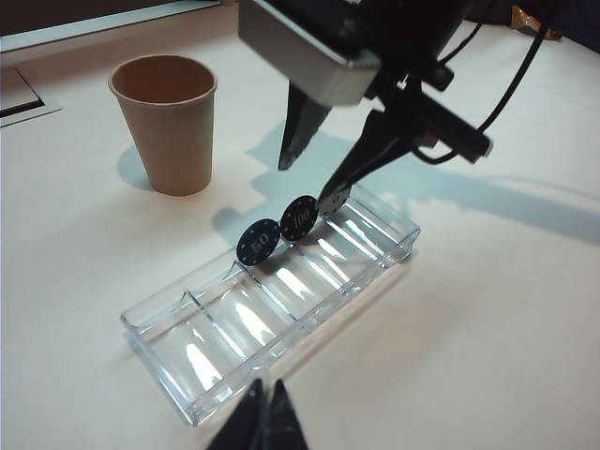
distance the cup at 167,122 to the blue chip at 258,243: 10.4 centimeters
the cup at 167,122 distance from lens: 29.5 centimeters
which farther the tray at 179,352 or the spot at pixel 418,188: the spot at pixel 418,188
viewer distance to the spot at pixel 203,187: 36.5 centimeters
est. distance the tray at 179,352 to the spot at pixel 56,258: 12.1 centimeters
